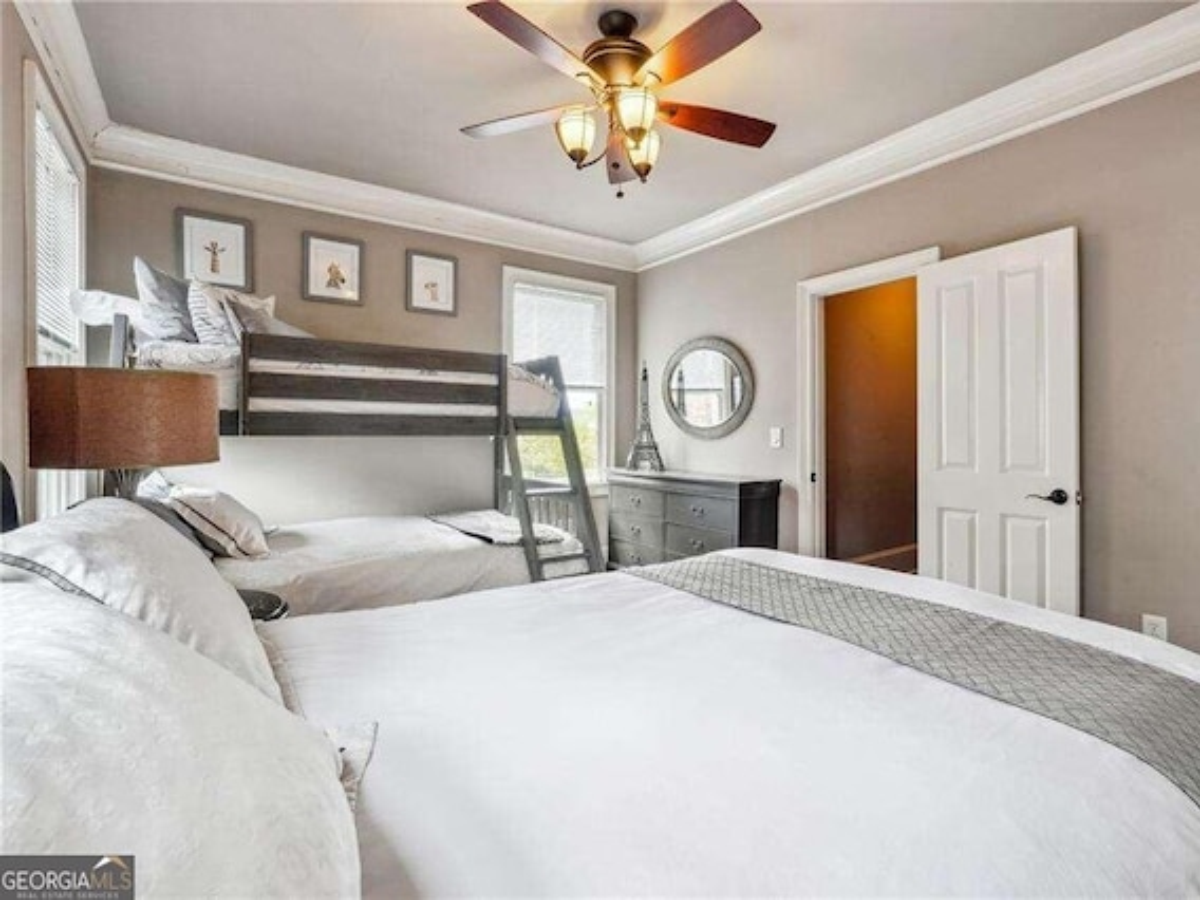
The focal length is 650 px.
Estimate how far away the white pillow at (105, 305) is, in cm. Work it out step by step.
Endpoints: (72, 307), (140, 308)
Real size ~ 27.6 cm
Apparent size = sqrt((140 - 72)**2 + (308 - 307)**2) = 68 px
Depth = focal length * real size / apparent size = 650 * 27.6 / 68 = 263.8 cm
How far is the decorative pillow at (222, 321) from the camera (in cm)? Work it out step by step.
Endpoints: (186, 305), (275, 305)
Real size ~ 37.1 cm
Apparent size = 275 - 186 = 89 px
Depth = focal length * real size / apparent size = 650 * 37.1 / 89 = 271.0 cm
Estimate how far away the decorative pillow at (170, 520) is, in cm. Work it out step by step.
Endpoints: (133, 497), (212, 555)
Real size ~ 37.5 cm
Apparent size = sqrt((212 - 133)**2 + (555 - 497)**2) = 98 px
Depth = focal length * real size / apparent size = 650 * 37.5 / 98 = 248.7 cm
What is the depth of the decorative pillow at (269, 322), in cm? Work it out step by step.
Endpoints: (229, 312), (312, 335)
Real size ~ 39.6 cm
Apparent size = sqrt((312 - 229)**2 + (335 - 312)**2) = 86 px
Depth = focal length * real size / apparent size = 650 * 39.6 / 86 = 299.3 cm
